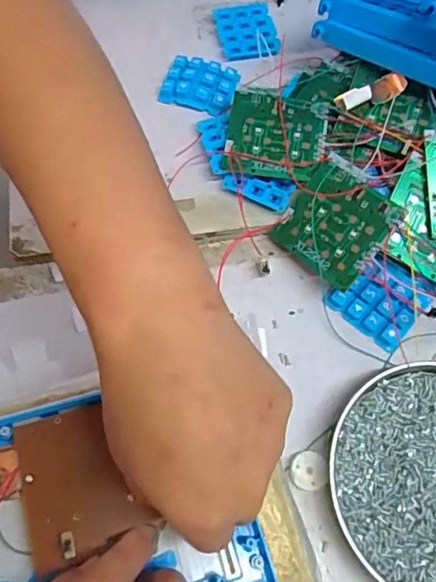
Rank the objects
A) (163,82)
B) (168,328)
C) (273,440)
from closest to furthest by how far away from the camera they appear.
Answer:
(168,328) < (273,440) < (163,82)

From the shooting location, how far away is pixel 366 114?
0.39 metres

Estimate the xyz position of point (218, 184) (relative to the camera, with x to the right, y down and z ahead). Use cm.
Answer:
(0.0, -8.1, 40.1)

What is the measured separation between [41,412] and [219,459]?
0.420ft

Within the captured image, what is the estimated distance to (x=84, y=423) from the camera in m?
0.30

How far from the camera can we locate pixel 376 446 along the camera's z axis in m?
0.34

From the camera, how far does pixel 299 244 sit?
377mm

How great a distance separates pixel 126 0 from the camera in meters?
0.47

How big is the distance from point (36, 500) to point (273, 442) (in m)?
0.13

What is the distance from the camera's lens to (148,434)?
21.5cm

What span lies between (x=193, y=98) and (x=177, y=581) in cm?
34.1

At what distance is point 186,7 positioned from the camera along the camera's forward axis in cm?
48.3

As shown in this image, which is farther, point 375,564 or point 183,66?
point 183,66

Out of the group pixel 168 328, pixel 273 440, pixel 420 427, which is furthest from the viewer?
pixel 420 427

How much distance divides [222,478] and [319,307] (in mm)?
187

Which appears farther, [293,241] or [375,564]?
[293,241]

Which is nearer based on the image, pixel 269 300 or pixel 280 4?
pixel 269 300

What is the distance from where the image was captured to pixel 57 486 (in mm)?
284

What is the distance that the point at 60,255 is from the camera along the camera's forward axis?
21.7 centimetres

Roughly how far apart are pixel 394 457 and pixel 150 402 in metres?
0.20

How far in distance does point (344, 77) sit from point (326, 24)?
4.1cm

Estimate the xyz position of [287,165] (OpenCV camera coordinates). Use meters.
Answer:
(0.051, -0.092, 0.385)

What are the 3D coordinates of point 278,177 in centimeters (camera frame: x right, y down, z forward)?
(4.4, -8.4, 38.9)
